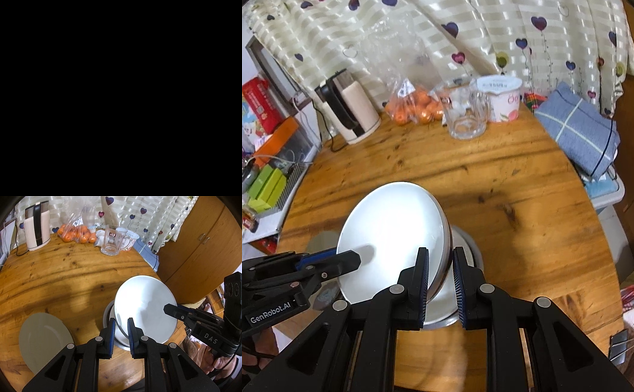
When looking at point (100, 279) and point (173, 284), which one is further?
point (173, 284)

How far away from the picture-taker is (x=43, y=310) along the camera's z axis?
0.584 feet

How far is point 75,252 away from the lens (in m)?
0.311

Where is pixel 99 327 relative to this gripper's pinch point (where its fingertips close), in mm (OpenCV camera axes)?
(-49, 39, 80)

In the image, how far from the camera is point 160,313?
0.162 meters

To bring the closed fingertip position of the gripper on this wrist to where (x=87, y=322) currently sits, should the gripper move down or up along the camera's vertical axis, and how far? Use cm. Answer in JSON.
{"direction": "down", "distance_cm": 2.7}

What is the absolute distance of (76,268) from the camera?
0.274 m

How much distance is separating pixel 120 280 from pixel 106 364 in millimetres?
249

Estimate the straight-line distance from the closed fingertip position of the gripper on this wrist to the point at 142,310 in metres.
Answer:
0.059

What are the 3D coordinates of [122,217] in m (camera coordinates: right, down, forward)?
(0.017, -0.597, 0.511)

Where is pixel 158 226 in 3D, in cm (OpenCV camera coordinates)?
(36.2, -66.4, 62.5)

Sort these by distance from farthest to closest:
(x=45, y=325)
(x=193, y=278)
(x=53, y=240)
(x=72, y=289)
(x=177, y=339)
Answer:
(x=193, y=278) → (x=53, y=240) → (x=177, y=339) → (x=72, y=289) → (x=45, y=325)

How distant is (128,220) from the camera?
21.23 inches

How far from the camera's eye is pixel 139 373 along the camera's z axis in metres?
0.175

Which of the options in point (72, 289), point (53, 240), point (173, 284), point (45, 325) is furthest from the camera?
point (173, 284)

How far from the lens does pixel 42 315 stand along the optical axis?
0.145 meters

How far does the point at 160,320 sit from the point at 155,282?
71 millimetres

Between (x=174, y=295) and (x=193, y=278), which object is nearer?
(x=193, y=278)

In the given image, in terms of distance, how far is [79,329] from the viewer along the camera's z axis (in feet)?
0.631

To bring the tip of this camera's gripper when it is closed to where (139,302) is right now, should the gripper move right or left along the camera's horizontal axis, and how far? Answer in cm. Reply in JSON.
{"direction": "right", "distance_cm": 3.6}

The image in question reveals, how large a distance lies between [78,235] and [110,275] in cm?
26.5

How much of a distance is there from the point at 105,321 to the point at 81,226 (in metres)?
0.413

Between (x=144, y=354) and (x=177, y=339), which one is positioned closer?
(x=144, y=354)

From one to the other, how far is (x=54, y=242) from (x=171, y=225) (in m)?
0.917

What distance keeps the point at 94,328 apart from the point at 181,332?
30.9 cm

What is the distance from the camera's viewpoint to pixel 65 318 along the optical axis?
192mm

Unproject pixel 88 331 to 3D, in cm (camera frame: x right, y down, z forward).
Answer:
(-7.4, 8.0, 19.8)
